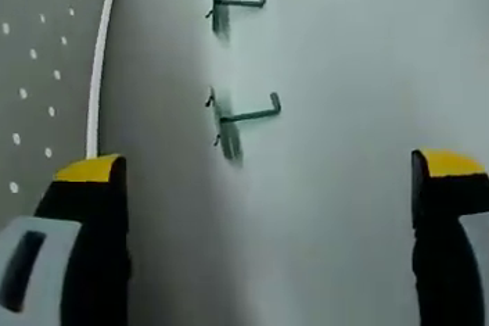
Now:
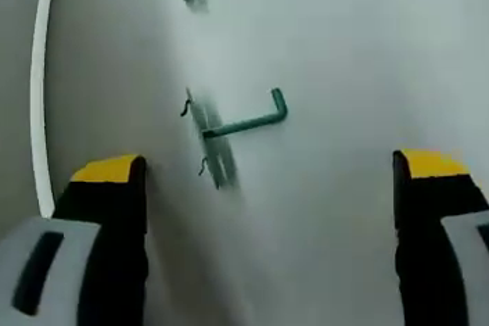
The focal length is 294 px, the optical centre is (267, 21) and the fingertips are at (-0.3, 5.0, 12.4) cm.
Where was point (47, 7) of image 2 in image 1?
[104, 32]
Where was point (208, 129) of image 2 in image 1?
[223, 116]
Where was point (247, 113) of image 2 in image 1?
[252, 107]
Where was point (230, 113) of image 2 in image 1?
[240, 106]
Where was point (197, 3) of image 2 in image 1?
[222, 34]
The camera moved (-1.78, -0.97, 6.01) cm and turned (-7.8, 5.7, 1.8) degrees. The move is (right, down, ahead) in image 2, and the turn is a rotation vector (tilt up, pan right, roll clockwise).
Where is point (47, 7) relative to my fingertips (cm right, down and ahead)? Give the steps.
In image 1: (104, 32)
Lens distortion: too large to triangulate
Depth by eye ≈ 15.6 cm
Right of the camera ≈ -14.7 cm
Down from the camera ≈ -0.9 cm
Offset = (right, down, depth) - fingertips = (-14.7, -0.9, 15.6) - (-0.3, 5.0, 12.4) = (-14.4, -5.9, 3.2) cm
Would closing now pinch that exact spot? no
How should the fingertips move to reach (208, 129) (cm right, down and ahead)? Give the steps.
In image 1: (223, 116)
Lens distortion: small
Without the rotation = (223, 116) rotated by (7.8, -5.7, -1.8) degrees = (197, 77)
Parallax in y = 77 - 129 = -52 px
Pixels from centre = 77 - 21 = 56 px
Depth = (focal length × move down - pixels from centre × move ahead) / parallax = (294 × (-0.97) - 56 × 6.01) / (-52) = (-285.18 - 336.56) / (-52) = -621.74 / (-52) = 12.0 cm
Right of the camera ≈ -2.5 cm
Down from the camera ≈ 4.7 cm
Offset = (right, down, depth) - fingertips = (-2.5, 4.7, 12.0) - (-0.3, 5.0, 12.4) = (-2.2, -0.3, -0.4) cm
Would closing now pinch that exact spot? maybe
